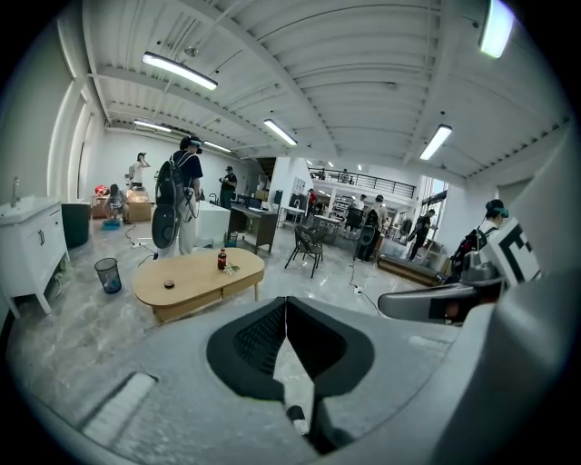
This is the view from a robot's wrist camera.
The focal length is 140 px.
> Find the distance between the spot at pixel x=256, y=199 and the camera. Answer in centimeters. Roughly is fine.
475 cm.
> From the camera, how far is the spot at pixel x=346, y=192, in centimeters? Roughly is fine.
513 cm.
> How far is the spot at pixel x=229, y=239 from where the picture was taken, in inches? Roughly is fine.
96 in.
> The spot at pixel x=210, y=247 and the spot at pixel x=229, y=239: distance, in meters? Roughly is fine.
0.37 m.
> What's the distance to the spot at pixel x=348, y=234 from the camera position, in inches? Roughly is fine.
169 in.
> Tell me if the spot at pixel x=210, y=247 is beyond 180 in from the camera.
No.
